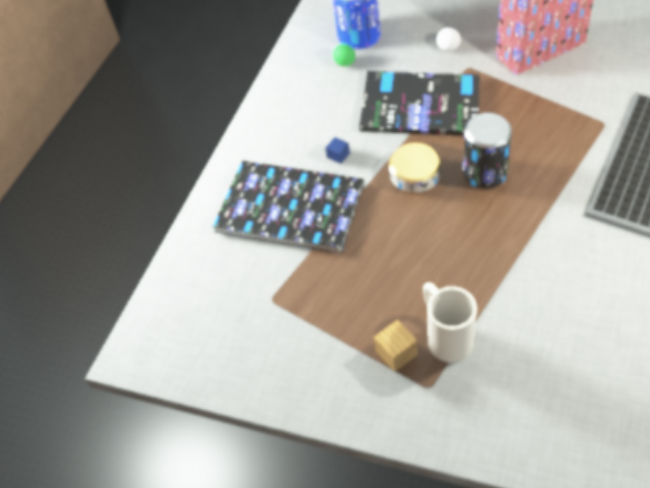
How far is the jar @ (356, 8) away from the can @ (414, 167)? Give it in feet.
1ft
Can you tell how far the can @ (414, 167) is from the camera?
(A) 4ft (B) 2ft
A
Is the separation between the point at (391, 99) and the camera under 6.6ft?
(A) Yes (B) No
A
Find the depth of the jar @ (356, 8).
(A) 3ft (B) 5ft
B
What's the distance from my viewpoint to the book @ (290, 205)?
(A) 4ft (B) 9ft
A
